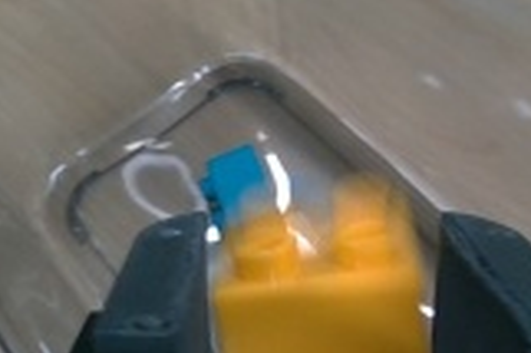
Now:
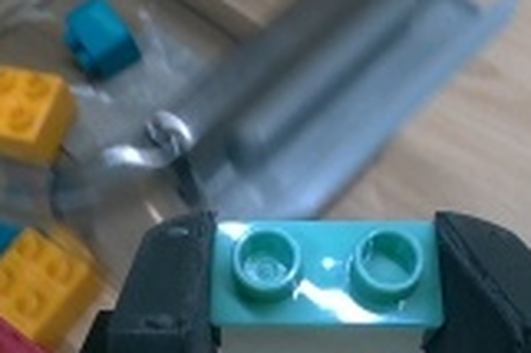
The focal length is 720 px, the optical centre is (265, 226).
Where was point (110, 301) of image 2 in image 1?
out of view
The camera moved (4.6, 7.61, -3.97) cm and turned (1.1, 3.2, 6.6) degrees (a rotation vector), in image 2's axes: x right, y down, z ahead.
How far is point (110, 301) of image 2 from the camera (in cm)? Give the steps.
In image 1: out of view, so can't triangulate
Depth ≈ 26.7 cm
